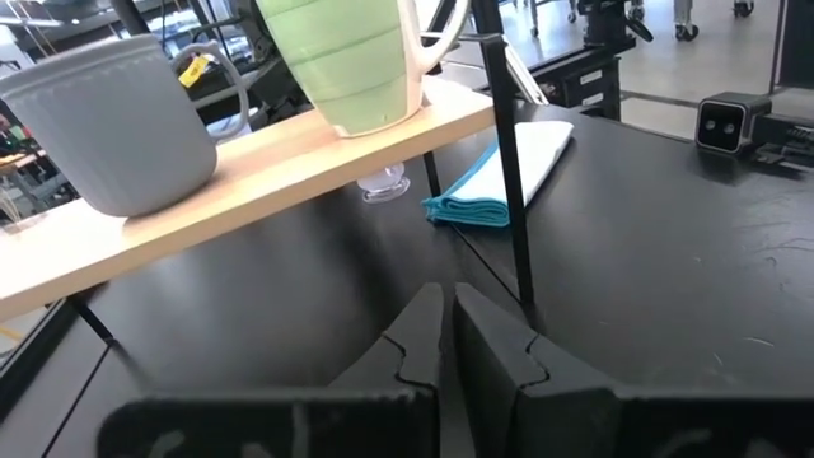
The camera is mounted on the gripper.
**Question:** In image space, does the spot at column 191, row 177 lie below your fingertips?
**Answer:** No

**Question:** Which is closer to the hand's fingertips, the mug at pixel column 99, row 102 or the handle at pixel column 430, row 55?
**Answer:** The handle

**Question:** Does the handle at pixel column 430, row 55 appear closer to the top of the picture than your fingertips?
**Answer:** Yes

